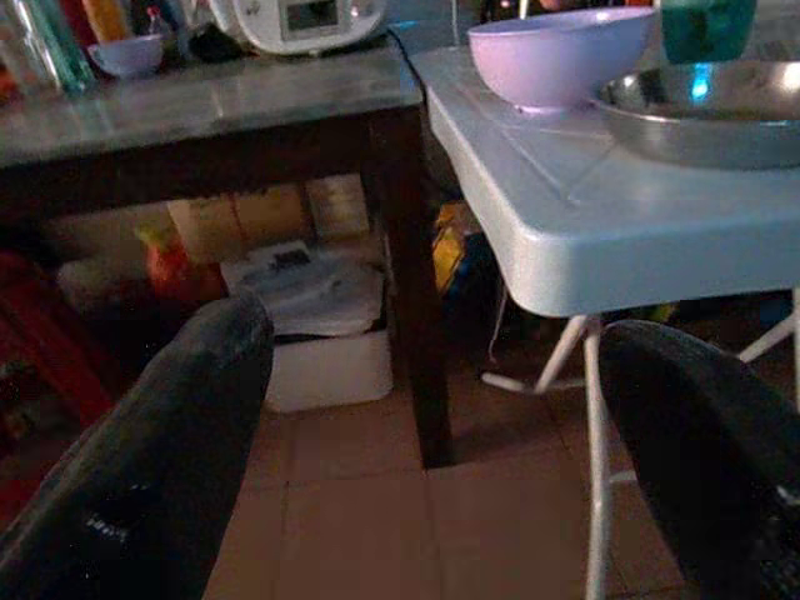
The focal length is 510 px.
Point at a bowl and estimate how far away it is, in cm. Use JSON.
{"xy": [545, 63], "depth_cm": 36.5}
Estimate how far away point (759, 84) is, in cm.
33.0
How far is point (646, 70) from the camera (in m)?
0.350
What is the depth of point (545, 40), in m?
0.353
